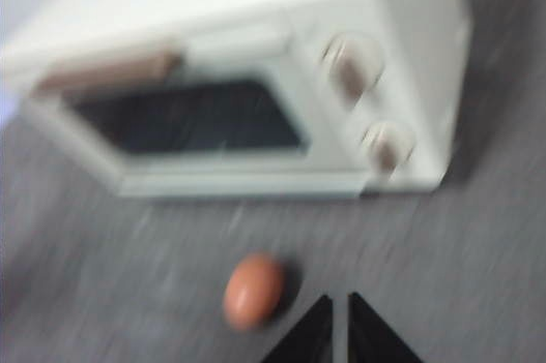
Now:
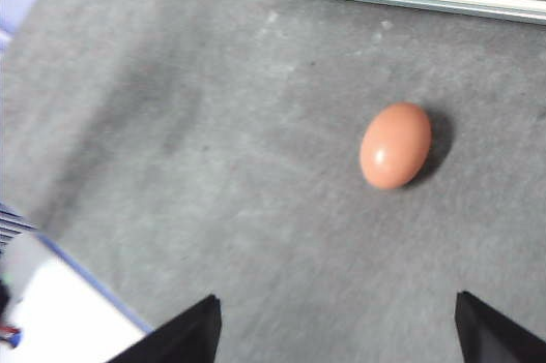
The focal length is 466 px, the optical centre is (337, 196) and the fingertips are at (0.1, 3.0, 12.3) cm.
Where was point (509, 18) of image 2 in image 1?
[324, 193]
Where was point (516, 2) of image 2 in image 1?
[325, 180]
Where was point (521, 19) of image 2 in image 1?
[333, 192]
